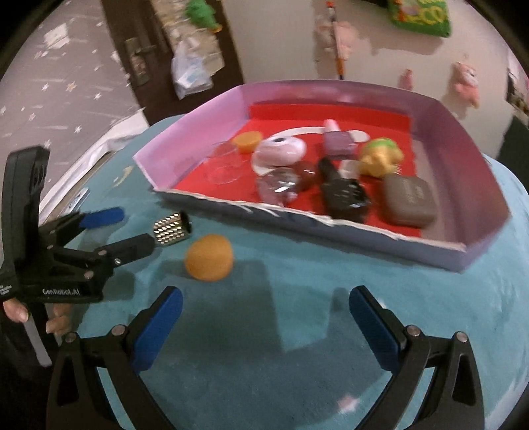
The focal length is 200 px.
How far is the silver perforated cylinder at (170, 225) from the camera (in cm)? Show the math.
Physical size ≈ 2.5 cm
Opposite edges: (166, 216), (178, 242)
Size in pixels = √((178 − 166)² + (242 − 216)²) = 29 px
Distance from the camera = focal length × physical size ÷ size in pixels = 200 × 2.5 ÷ 29 = 17.2 cm
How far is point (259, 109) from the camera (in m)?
0.291
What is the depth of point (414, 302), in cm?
10.1
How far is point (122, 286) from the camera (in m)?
0.159
